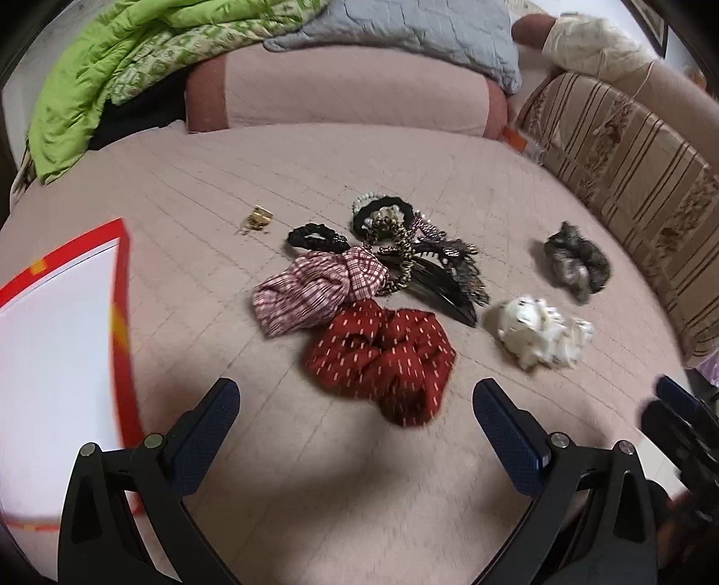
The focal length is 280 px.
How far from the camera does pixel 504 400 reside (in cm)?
8.3

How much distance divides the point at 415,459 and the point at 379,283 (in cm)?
11.4

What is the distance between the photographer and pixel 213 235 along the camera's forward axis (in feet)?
0.769

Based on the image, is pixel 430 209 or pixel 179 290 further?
pixel 430 209

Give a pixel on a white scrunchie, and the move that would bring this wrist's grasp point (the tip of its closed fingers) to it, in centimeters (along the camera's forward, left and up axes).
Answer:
[539,335], offset (3.5, -13.1, 1.1)

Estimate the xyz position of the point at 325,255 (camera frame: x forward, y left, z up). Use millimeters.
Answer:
(193, 22, 33)

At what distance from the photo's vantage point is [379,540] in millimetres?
112

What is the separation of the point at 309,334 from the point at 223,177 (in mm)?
253

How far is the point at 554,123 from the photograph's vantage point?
465 millimetres

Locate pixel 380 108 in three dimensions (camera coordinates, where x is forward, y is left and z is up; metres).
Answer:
(0.491, -0.050, 0.417)

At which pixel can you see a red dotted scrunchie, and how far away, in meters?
[381,356], 0.144 meters

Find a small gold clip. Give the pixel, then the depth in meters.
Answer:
(258,219), 0.244 meters

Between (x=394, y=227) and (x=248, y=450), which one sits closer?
(x=248, y=450)

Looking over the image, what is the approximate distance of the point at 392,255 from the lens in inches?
8.41

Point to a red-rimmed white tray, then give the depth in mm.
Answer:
(121, 315), 147 mm

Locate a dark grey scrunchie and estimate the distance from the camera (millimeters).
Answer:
(578,263), 249 millimeters

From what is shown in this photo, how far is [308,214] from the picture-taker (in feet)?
0.884

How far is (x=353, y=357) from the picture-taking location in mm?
148

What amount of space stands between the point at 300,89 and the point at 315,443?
22.94 inches

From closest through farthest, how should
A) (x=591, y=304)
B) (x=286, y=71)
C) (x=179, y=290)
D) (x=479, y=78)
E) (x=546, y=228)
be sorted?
(x=179, y=290) → (x=591, y=304) → (x=546, y=228) → (x=286, y=71) → (x=479, y=78)

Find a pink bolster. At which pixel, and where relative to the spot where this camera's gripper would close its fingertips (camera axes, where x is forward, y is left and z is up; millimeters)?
(337, 90), offset (311, 40, 466)

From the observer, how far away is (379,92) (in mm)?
464

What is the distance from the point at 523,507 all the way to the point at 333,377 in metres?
0.165
